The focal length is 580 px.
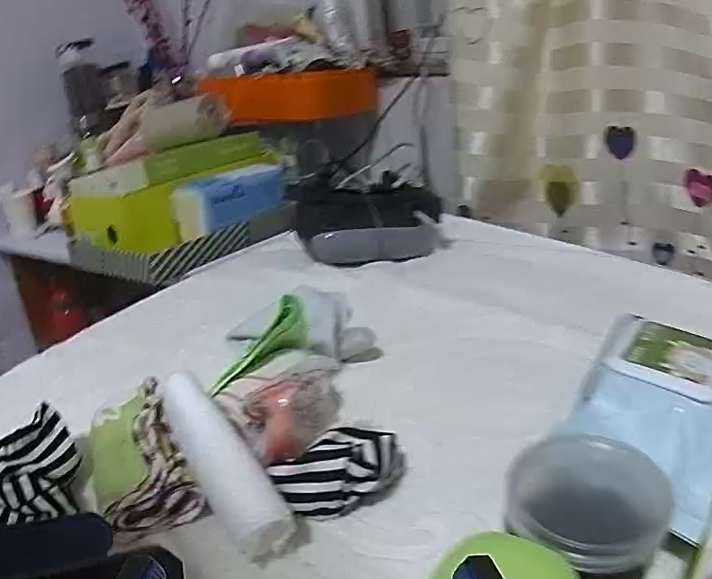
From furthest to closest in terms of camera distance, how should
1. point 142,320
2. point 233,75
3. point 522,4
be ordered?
point 233,75
point 522,4
point 142,320

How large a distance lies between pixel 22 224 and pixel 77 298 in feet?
0.67

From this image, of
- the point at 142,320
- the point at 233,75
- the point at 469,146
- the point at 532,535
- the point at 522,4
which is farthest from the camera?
the point at 233,75

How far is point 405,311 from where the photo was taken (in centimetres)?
49.4

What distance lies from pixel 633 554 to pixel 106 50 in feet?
4.48

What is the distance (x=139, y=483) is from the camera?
0.26 metres

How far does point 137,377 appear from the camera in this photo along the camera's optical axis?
1.374 feet

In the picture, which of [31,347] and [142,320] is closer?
[142,320]

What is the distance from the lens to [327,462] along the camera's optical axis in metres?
0.27

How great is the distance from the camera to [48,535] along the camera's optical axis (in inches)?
6.40

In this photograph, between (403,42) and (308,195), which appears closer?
(308,195)

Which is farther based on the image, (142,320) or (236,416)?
(142,320)

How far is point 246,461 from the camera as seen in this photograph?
0.828ft

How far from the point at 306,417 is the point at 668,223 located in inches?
24.97

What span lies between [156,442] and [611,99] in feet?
2.24

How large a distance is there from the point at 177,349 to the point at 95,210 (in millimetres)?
348

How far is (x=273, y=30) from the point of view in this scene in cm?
95.0

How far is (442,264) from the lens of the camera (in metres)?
0.59

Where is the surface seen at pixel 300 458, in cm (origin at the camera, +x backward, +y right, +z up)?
(-26.9, -2.6, -8.0)

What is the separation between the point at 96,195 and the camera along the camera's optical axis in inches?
27.38

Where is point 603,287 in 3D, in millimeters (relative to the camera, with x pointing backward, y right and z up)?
(-527, 237, 11)

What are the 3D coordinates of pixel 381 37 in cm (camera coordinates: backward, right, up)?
(-97.3, 5.2, 45.4)

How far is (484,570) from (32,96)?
1308 mm
